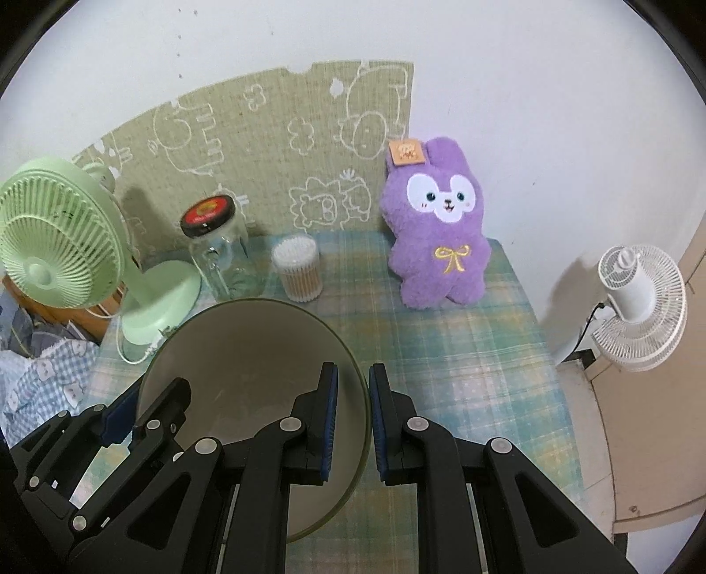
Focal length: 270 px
1. Range to the spot at pixel (244, 359)? Report lengths in cm. Roughly is fine.
16 centimetres or so.
2. Okay, the spot at pixel (123, 370) versus the spot at pixel (158, 431): which one's closer to the camera?
The spot at pixel (158, 431), by the look of it.
3. Depth of the spot at pixel (488, 367) from the viewer? Report lengths in cm. Roughly is fine.
That's 29 centimetres.
4. What's the depth of the spot at pixel (234, 165) in this frame? Report lengths in cm. Roughly is fine.
34 centimetres.
5. Now find how far the spot at pixel (123, 370) is from the spot at pixel (158, 431). Report lengths in cm. Roughly is fine.
Looks like 34 centimetres.
6. How much distance separates the camera from the spot at pixel (307, 412)? Report lengths in cm. Roughly is fine.
Roughly 9 centimetres from the viewpoint.
7. Could you estimate how far the spot at pixel (329, 393) is from the camera? Report lengths in cm. Roughly is fine.
The spot at pixel (329, 393) sits about 10 centimetres away.
